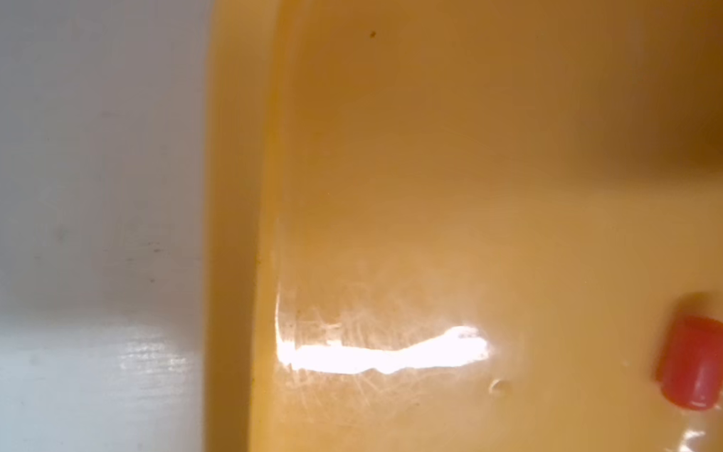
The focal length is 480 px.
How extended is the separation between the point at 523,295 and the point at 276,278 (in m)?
0.067

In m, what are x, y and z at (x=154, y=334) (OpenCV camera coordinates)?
(-0.052, 0.025, 0.111)

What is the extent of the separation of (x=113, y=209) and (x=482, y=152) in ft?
0.286

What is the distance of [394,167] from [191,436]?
0.086 m

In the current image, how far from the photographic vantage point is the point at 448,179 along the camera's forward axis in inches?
4.94

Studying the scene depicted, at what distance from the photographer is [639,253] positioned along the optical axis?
14.9 cm

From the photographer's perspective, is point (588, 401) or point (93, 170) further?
point (588, 401)

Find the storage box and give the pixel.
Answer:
(224, 154)

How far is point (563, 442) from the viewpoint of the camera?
0.530ft

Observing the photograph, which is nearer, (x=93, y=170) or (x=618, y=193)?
(x=93, y=170)

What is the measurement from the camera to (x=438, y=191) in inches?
4.94

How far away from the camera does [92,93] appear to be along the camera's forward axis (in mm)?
92

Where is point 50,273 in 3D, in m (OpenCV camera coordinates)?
(-0.072, 0.010, 0.097)

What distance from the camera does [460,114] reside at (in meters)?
0.122

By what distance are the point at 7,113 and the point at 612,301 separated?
0.516ft

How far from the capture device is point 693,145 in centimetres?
14.5

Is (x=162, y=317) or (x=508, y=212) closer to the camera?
(x=162, y=317)

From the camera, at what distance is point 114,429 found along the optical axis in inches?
4.46
